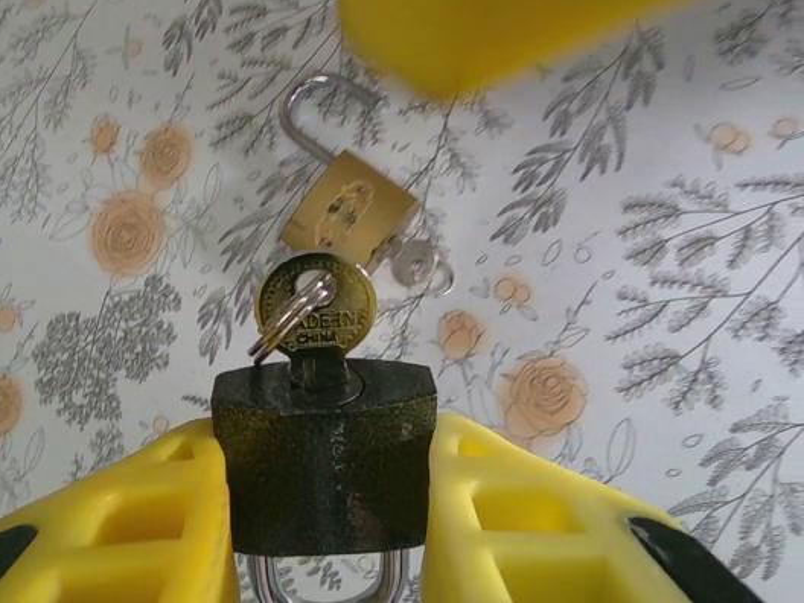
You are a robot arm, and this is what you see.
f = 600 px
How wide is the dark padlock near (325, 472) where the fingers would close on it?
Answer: The dark padlock near (325, 472): about 0.028 metres.
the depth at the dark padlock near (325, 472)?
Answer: Close to 0.081 metres.
